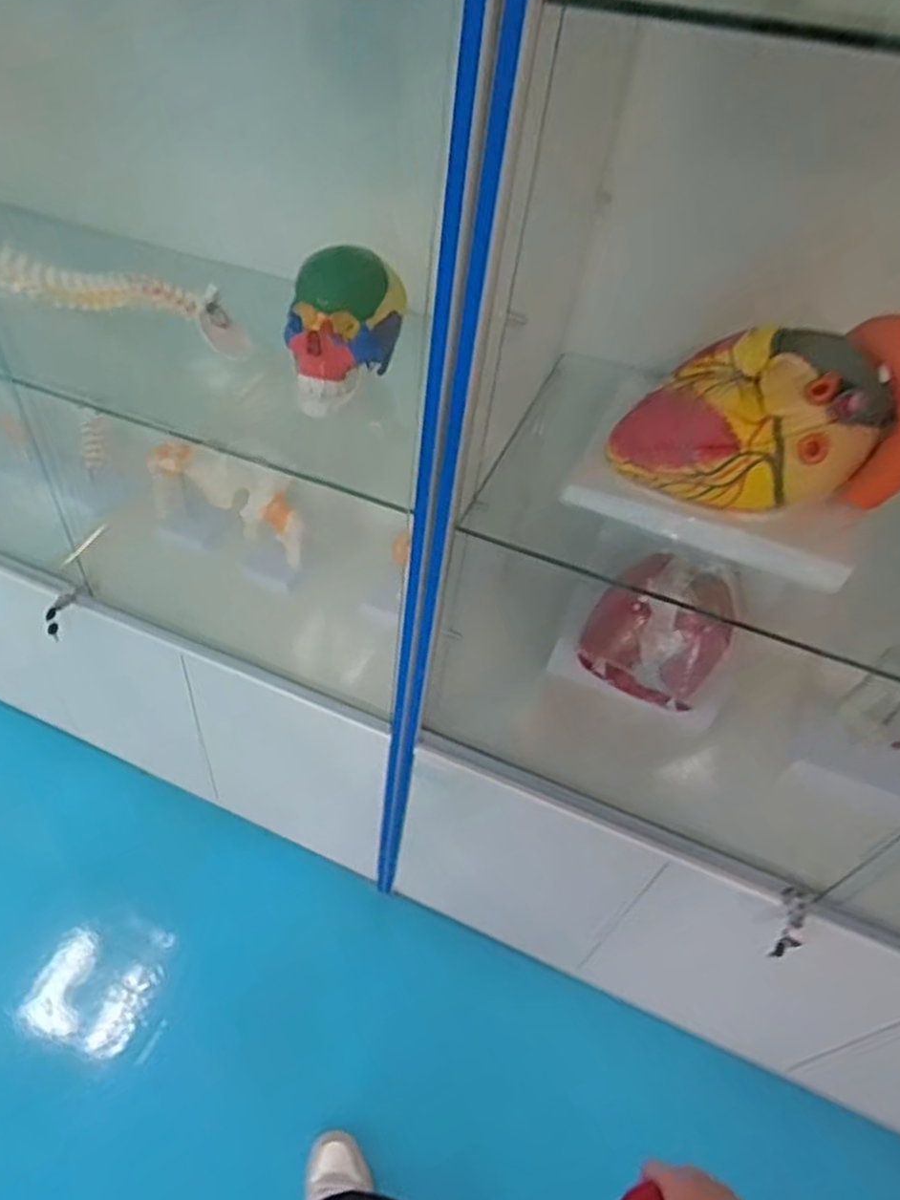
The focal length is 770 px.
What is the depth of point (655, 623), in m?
1.01
